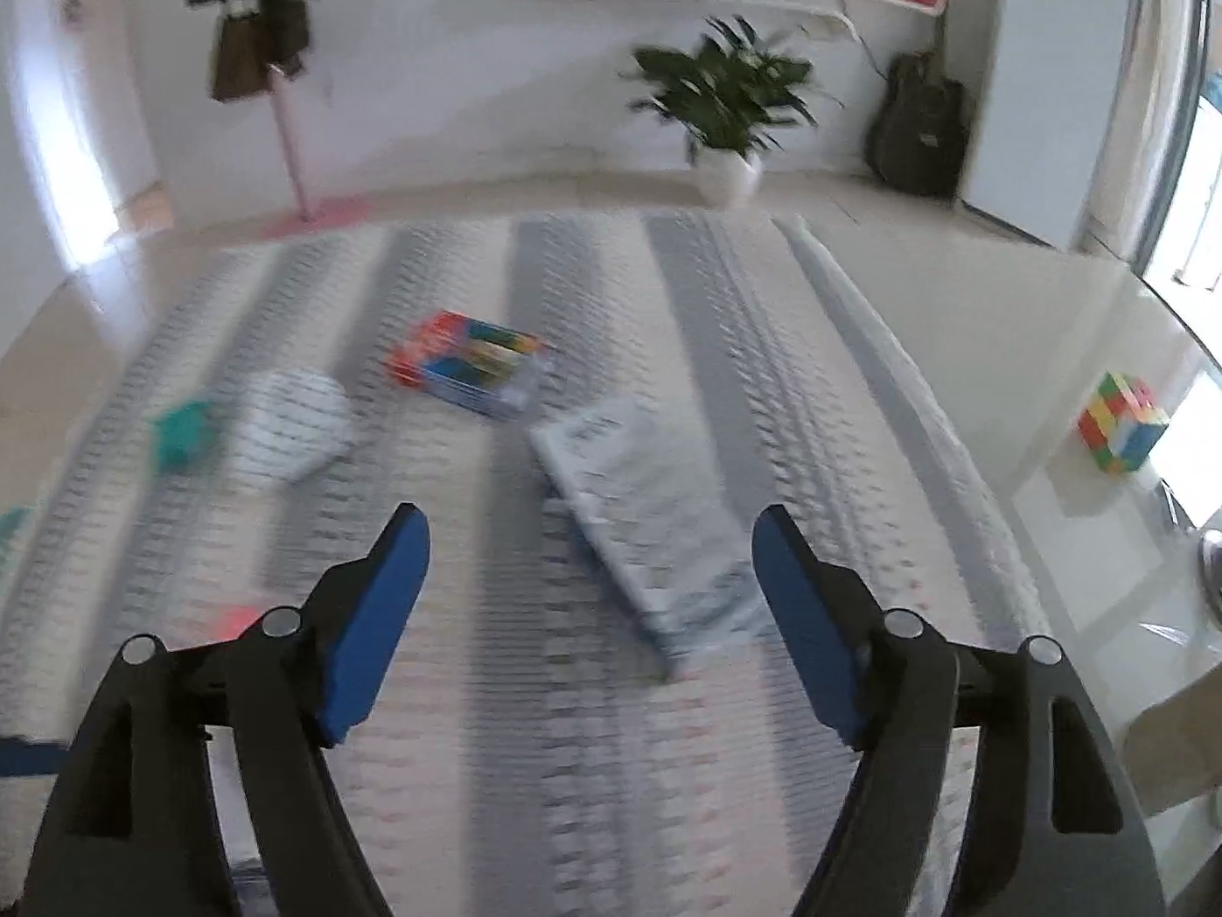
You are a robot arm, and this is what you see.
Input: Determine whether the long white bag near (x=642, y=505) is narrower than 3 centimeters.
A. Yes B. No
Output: B. No
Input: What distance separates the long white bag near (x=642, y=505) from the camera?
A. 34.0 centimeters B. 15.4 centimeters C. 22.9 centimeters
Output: C. 22.9 centimeters
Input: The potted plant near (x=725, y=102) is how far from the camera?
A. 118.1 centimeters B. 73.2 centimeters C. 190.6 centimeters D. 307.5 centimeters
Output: A. 118.1 centimeters
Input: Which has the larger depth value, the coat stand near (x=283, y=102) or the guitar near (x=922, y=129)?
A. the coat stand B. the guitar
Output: B. the guitar
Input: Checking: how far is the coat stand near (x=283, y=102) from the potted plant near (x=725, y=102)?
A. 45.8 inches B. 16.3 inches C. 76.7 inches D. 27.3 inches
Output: A. 45.8 inches
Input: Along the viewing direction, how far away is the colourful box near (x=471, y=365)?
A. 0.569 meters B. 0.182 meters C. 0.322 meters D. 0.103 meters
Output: C. 0.322 meters
